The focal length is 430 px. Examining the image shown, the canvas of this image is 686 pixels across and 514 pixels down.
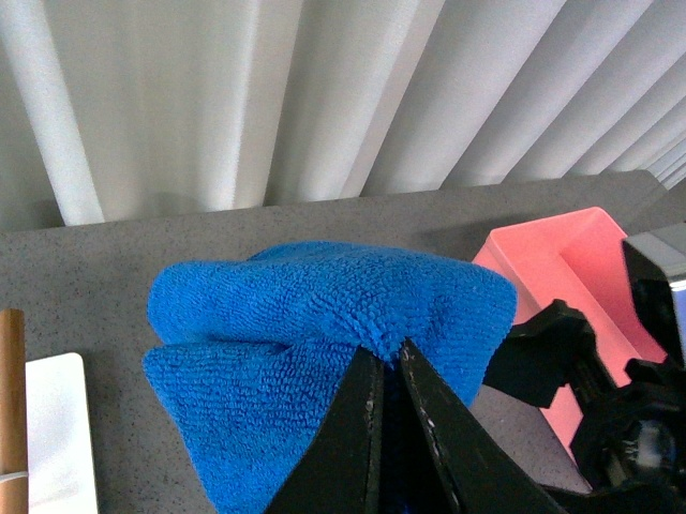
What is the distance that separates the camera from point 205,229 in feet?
1.817

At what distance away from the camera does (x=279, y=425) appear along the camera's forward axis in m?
0.111

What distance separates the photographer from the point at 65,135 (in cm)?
39.8

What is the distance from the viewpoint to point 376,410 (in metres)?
0.075

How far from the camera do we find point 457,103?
59.0 centimetres

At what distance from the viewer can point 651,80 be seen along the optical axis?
2.315 feet

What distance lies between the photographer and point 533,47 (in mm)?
545

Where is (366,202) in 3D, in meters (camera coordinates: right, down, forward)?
(0.036, -0.096, 0.670)

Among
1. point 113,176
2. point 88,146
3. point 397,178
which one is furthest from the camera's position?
point 397,178

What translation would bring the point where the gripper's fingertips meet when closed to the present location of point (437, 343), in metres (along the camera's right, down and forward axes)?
(0.016, -0.001, 0.010)

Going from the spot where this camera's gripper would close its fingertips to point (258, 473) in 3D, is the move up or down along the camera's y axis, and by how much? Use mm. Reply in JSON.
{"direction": "down", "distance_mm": 37}

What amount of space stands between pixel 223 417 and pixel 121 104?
40.0 cm

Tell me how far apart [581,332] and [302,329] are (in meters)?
0.172

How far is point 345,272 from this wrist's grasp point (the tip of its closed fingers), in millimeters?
23

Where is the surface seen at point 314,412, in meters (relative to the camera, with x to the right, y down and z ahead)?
(-0.007, 0.036, 0.104)

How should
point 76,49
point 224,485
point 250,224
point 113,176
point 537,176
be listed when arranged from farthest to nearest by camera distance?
1. point 537,176
2. point 250,224
3. point 113,176
4. point 76,49
5. point 224,485

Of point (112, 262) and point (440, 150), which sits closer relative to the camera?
point (112, 262)

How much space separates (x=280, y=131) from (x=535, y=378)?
17.36 inches

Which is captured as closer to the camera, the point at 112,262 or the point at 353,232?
the point at 112,262

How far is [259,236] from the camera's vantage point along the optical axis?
572 millimetres

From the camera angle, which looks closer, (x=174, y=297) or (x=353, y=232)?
(x=174, y=297)

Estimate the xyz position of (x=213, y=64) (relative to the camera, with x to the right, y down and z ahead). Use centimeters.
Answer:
(-12.8, -19.8, 42.2)

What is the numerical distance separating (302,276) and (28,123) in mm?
438

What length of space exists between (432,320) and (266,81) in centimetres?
39.0

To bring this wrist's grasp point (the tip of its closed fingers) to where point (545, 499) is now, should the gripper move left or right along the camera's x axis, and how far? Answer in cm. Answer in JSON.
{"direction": "right", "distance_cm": 1.9}

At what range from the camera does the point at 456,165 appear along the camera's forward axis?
756mm

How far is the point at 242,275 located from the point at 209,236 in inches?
17.35
